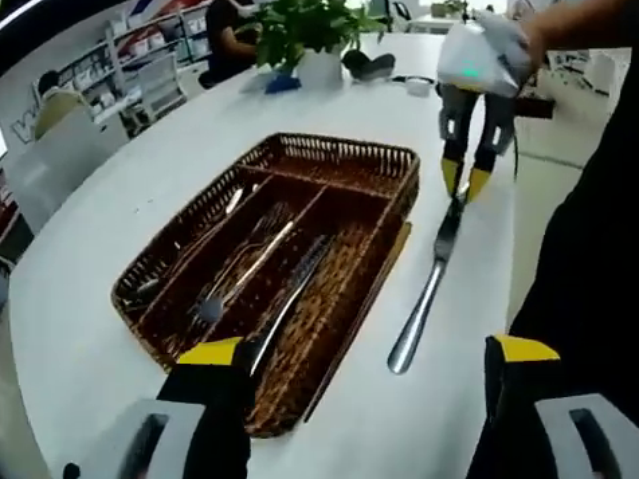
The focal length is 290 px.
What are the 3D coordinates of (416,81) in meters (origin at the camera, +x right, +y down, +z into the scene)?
(0.229, -0.387, 0.584)

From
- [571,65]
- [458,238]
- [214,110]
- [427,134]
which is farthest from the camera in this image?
[571,65]

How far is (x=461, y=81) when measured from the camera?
0.173 m

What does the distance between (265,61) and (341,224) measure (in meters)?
0.606

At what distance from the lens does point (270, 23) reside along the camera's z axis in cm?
58.5

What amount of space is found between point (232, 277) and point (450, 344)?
9.25 inches

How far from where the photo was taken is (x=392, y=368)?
0.214 m

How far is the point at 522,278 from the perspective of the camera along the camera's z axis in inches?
38.59

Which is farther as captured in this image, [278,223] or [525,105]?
[278,223]

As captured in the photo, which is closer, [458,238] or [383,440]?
[383,440]

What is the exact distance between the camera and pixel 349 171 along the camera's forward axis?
406mm

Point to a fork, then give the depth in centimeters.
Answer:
(212, 309), 27.4 centimeters

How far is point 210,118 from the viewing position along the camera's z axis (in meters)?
0.759

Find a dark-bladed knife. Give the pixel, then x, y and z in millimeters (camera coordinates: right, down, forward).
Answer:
[297,287], at (-22, 48, 279)

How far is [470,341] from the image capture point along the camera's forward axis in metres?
0.211

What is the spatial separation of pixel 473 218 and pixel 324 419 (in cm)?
27.3

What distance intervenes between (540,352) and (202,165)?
597 mm

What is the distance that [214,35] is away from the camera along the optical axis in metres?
1.185

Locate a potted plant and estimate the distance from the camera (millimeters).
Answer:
[310, 26], 563 millimeters

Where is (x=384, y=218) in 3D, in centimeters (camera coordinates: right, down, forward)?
(6.1, -2.0, 26.2)
